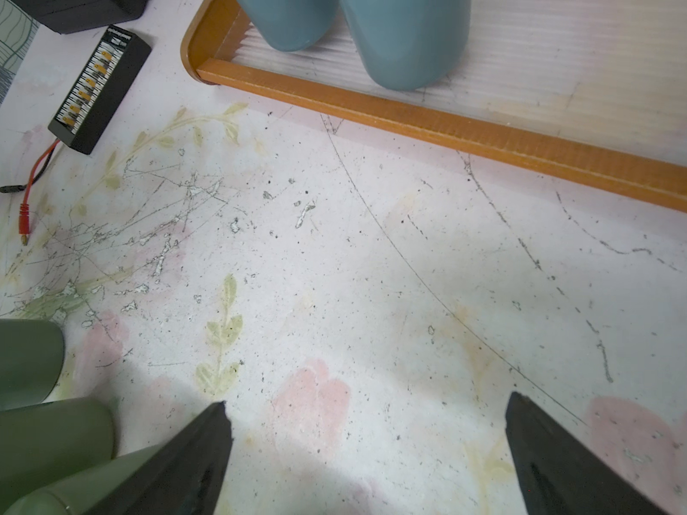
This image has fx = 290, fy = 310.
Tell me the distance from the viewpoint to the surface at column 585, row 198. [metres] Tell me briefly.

Its depth is about 0.156m.

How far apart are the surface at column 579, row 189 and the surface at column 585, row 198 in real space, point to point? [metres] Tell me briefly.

They're about 0.006m apart.

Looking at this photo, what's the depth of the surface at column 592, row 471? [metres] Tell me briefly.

Roughly 0.059m from the viewpoint.

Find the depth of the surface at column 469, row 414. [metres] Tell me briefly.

Somewhere near 0.160m.

